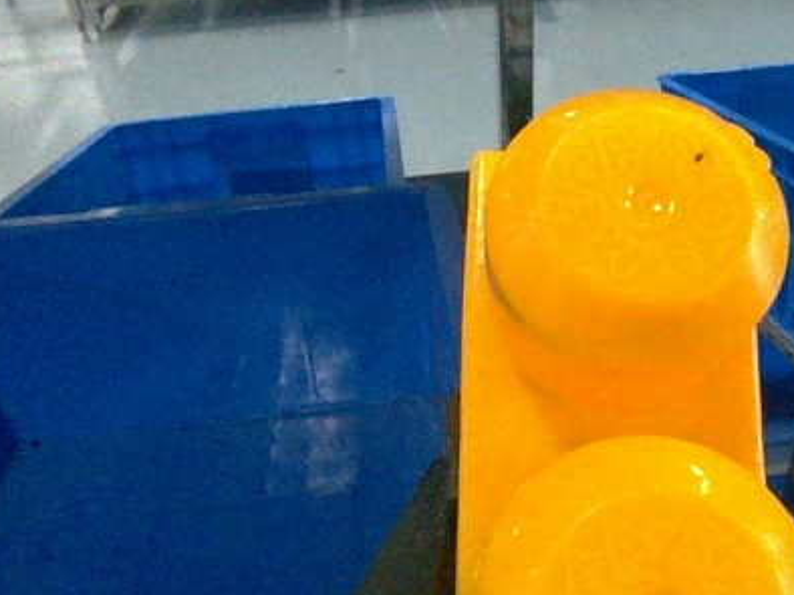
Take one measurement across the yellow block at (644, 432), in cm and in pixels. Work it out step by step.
Real span ≈ 2.8 cm
Opposite edges: (462, 432), (760, 432)
Span in the image = 760 - 462 = 298 px
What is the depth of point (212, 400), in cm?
58.9
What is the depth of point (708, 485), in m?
0.064
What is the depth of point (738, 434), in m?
0.075
